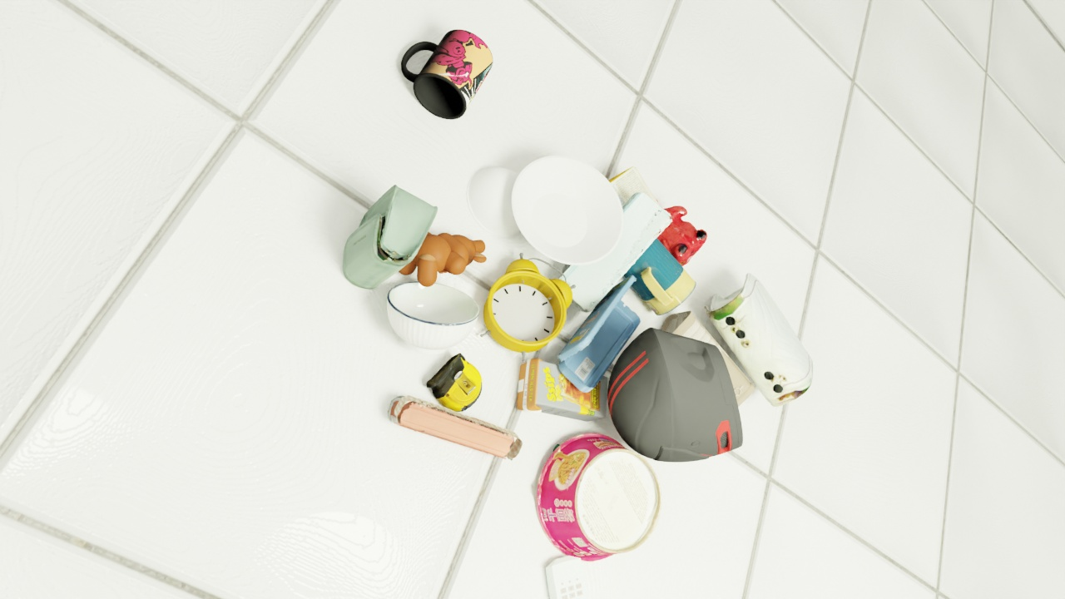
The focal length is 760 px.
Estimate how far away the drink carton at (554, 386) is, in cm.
108.8
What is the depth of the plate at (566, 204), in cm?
111.6
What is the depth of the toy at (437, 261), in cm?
103.5
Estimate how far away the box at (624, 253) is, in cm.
115.3
